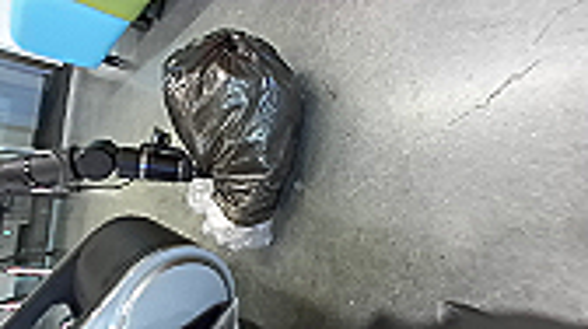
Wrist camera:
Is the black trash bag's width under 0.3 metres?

Yep.

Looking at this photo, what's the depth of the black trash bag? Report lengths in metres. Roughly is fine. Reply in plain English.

Looks like 0.48 metres.

